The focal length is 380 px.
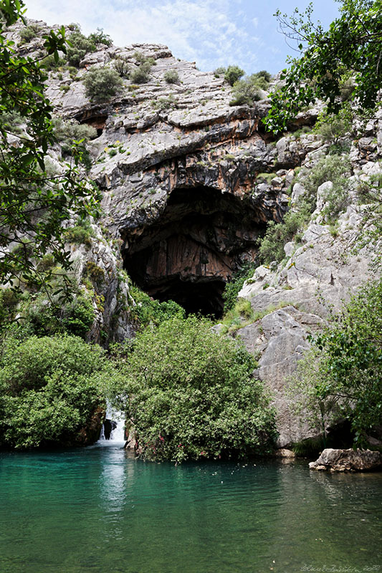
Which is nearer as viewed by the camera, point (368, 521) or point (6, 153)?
point (6, 153)

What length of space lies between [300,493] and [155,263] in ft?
121

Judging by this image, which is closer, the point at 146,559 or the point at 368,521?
the point at 146,559

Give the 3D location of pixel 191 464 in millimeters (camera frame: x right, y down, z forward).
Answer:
(27, 6687, 14266)

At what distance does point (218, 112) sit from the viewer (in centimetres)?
4059

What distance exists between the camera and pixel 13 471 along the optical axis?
13.0 meters

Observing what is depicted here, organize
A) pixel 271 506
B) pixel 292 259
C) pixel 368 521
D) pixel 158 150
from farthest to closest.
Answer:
pixel 158 150
pixel 292 259
pixel 271 506
pixel 368 521

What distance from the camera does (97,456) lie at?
17.0 metres

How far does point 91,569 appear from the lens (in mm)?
4957

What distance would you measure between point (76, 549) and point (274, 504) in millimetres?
4487

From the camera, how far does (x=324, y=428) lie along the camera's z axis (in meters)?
15.0

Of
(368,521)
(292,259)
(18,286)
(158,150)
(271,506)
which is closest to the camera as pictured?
(18,286)

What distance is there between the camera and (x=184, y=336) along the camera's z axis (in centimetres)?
1725

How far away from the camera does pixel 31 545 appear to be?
19.3 feet

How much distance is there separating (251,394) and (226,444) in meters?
2.29

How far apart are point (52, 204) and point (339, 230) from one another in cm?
2083

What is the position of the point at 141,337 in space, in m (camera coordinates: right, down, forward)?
(-2.50, 2.59, 19.17)

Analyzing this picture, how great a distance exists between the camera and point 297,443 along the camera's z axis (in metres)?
15.8

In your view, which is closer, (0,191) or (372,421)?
(0,191)

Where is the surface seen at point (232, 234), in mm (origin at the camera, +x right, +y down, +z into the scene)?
(4684, -5855, 42812)

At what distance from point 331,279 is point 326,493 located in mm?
13006

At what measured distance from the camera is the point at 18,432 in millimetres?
18141

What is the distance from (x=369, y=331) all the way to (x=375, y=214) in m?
10.3
